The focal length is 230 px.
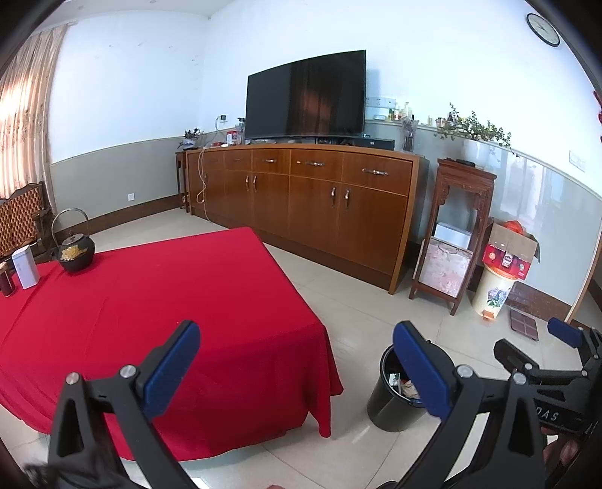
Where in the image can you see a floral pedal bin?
(493,293)

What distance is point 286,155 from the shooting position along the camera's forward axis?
137.1 centimetres

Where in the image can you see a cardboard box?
(509,249)

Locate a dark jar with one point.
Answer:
(5, 280)

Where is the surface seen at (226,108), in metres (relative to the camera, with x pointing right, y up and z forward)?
(-0.771, 1.708, 2.147)

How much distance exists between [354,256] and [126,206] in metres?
2.64

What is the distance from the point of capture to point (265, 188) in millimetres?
1584

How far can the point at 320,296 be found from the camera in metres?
1.19

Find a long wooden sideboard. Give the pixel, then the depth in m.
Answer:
[301, 203], 1.429 m

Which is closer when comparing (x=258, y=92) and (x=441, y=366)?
(x=441, y=366)

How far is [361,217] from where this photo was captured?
1.20 meters

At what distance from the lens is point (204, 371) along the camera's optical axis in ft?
1.01

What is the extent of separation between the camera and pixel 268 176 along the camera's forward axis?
5.018 ft

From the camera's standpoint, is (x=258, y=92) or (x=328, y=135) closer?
(x=328, y=135)

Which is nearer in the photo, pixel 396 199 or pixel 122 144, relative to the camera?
pixel 396 199

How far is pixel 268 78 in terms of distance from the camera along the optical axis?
1545 mm

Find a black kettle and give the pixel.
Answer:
(75, 254)

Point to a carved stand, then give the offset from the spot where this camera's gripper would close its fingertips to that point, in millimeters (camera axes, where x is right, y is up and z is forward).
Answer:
(455, 233), offset (906, 167, 921)

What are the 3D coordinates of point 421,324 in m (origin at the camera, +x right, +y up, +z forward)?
(0.633, -0.332, 0.985)

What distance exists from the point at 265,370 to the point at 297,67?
6.392 ft

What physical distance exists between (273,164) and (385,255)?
93.1 centimetres

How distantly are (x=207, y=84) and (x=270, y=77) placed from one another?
1374 mm

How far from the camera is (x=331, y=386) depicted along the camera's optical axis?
482 millimetres
